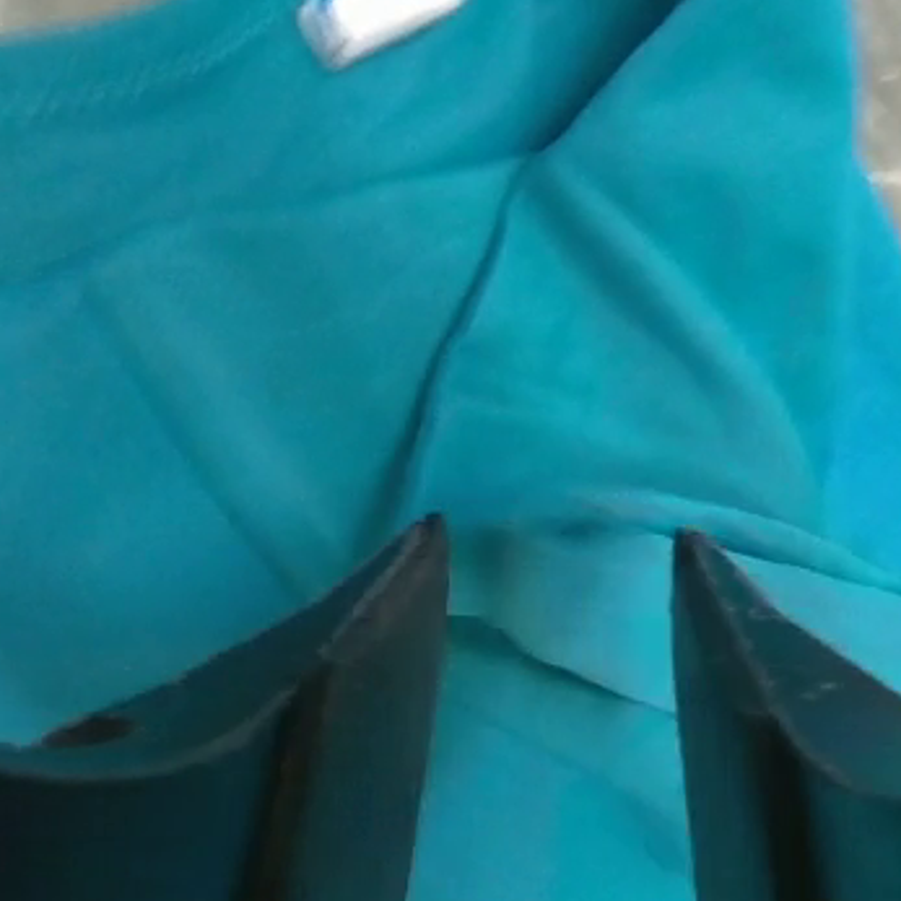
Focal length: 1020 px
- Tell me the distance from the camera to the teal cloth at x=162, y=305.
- 167 mm
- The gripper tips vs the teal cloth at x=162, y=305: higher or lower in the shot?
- lower
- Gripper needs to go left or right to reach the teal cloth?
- left
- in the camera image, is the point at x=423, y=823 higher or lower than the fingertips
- lower
